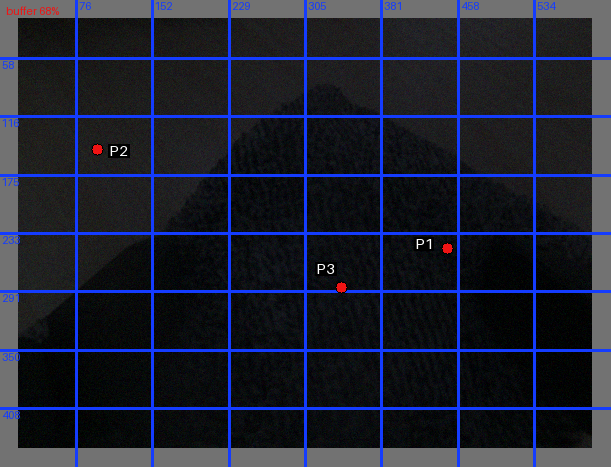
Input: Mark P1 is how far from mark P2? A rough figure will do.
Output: 12 centimeters.
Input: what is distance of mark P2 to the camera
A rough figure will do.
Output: 13 centimeters.
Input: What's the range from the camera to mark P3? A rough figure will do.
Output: 8 centimeters.
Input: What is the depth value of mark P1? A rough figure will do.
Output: 9 centimeters.
